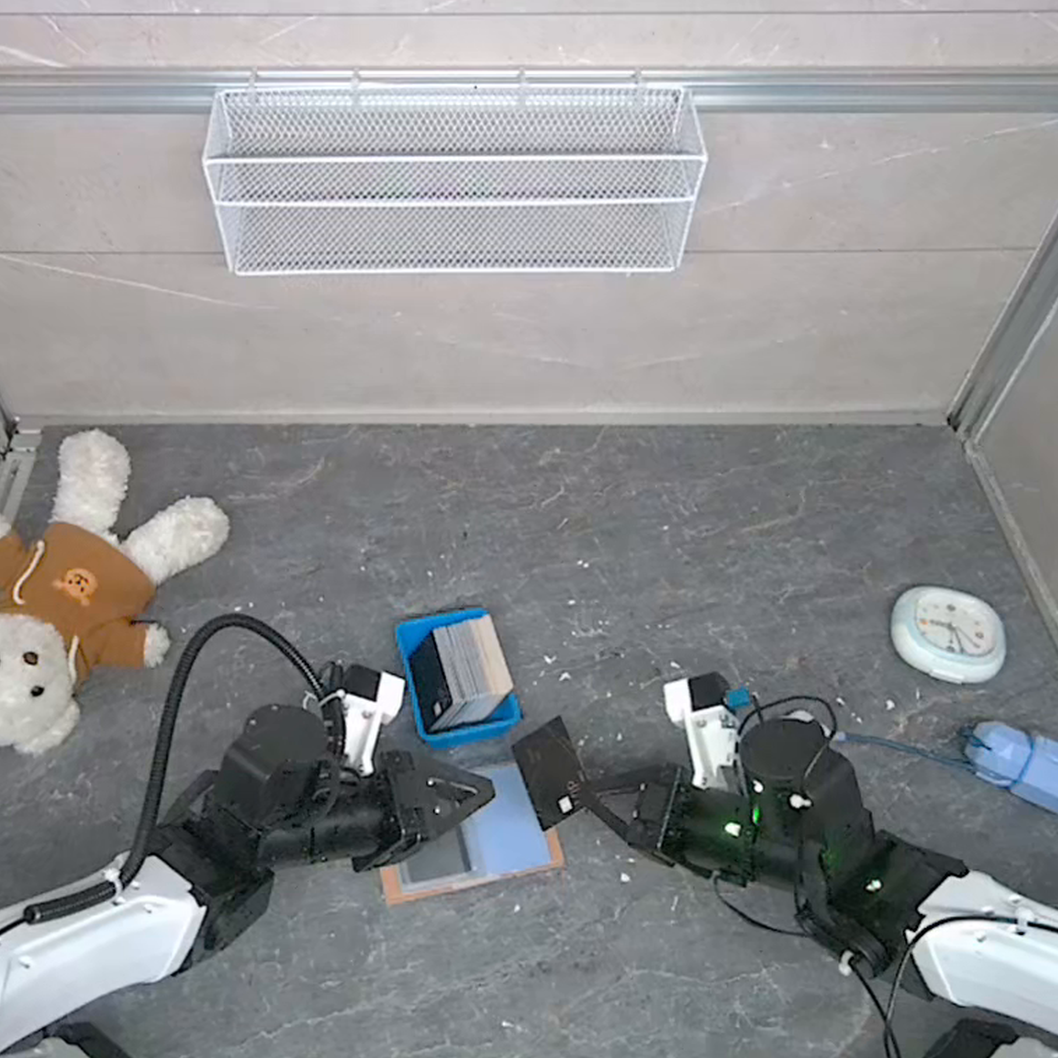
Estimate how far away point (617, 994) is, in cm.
82.5
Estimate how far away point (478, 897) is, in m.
0.87
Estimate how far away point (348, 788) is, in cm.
73.5
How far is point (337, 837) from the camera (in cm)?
71.5
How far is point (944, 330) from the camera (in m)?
1.18
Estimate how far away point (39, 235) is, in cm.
107.6
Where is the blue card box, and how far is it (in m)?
(456, 661), 0.964 m
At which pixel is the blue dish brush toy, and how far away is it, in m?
(1023, 763), 0.902 m
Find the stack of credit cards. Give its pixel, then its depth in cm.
(461, 671), 95.4 cm
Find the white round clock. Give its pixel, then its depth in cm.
(945, 635), 101.1 cm
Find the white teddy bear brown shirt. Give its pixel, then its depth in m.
(74, 594), 0.978 m
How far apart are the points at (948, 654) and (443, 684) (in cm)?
49.7
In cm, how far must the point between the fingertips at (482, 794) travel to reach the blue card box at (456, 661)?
18.1
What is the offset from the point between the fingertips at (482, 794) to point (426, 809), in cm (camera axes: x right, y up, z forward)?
-4.3, 0.5, -5.9
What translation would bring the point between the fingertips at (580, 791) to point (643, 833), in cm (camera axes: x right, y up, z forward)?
3.1, -0.3, -9.6
